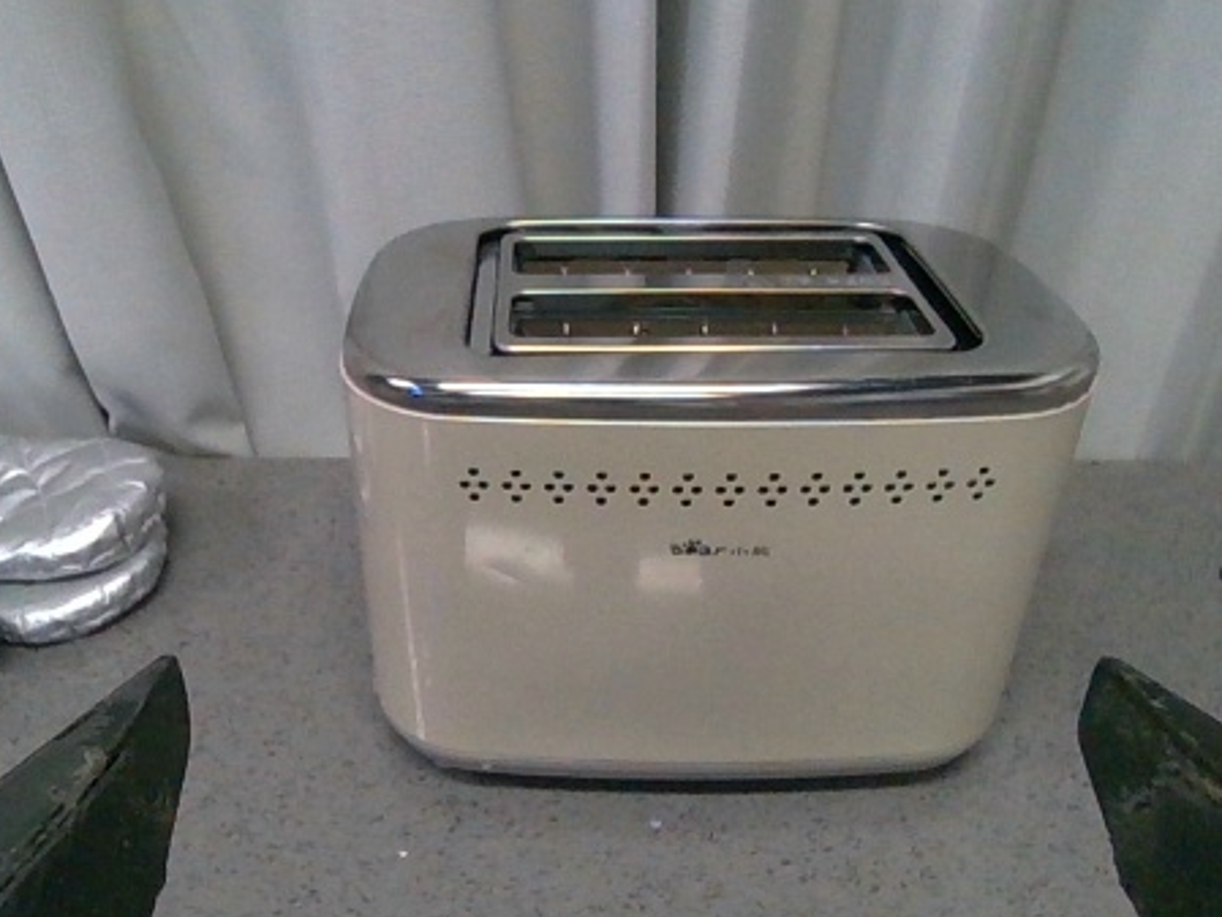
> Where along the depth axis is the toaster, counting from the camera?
0.334 m
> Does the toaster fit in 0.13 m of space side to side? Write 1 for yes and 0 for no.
0
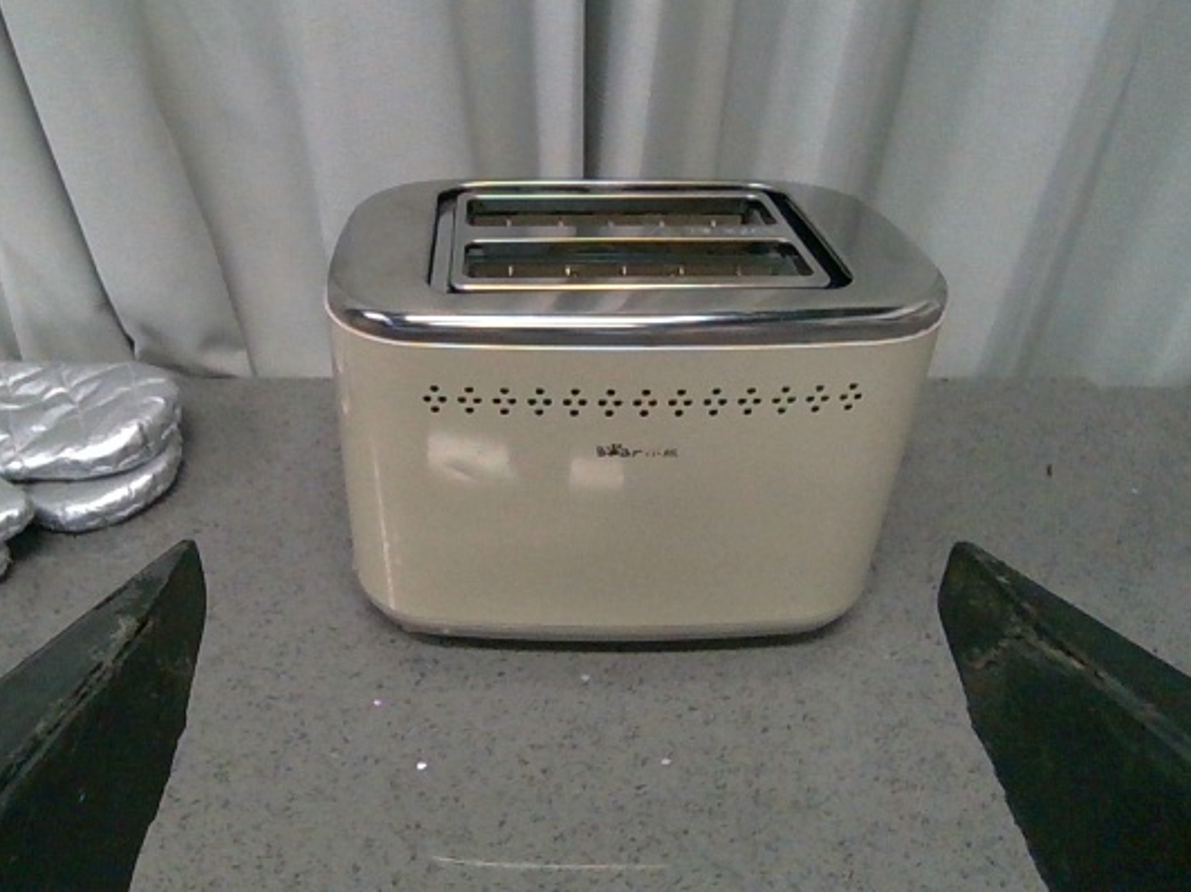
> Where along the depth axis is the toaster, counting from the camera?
0.335 m
